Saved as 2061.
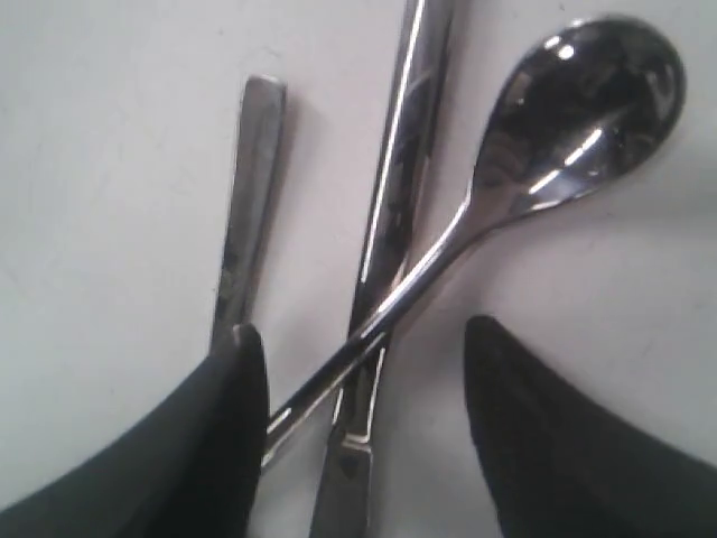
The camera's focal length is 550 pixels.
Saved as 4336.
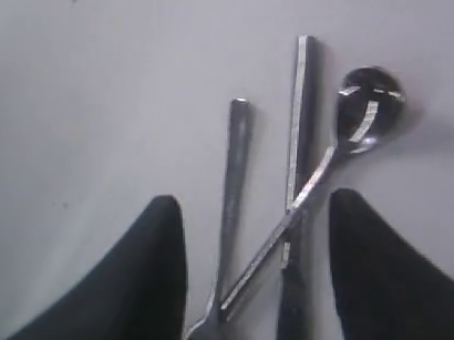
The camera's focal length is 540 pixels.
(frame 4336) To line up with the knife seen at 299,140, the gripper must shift right.
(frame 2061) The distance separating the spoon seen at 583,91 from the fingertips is 3 inches.
